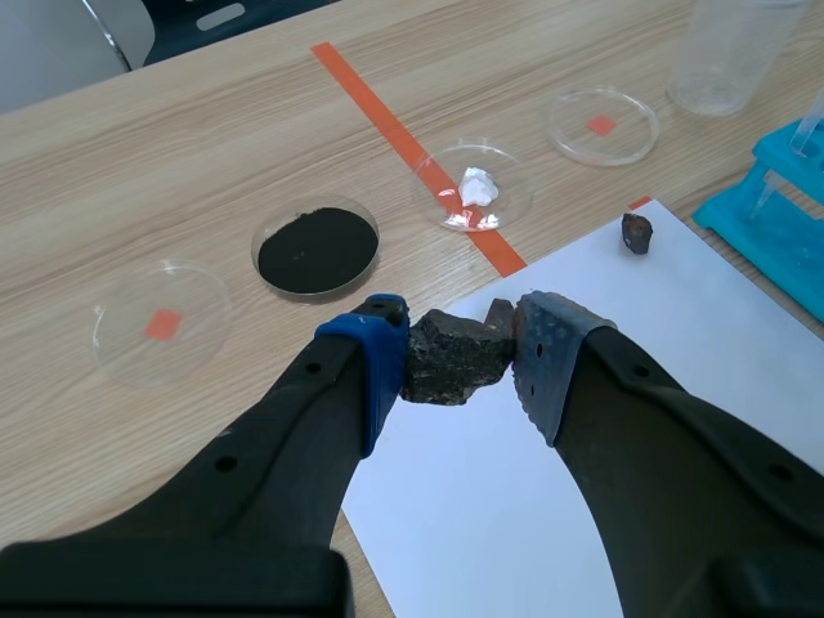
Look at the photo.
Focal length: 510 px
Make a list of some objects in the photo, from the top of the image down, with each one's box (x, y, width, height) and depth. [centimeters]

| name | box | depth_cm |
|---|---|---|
| clear plastic cup | [668, 0, 143, 116] | 37.4 |
| clear petri dish | [547, 86, 112, 80] | 41.9 |
| blue test tube rack | [694, 121, 130, 200] | 33.2 |
| clear petri dish | [412, 138, 121, 94] | 36.7 |
| clear petri dish | [251, 194, 129, 110] | 35.6 |
| white paper sheet | [344, 202, 480, 416] | 26.2 |
| black powder | [258, 207, 121, 87] | 35.5 |
| small brown rock | [622, 214, 31, 41] | 33.4 |
| clear petri dish | [93, 260, 139, 126] | 33.1 |

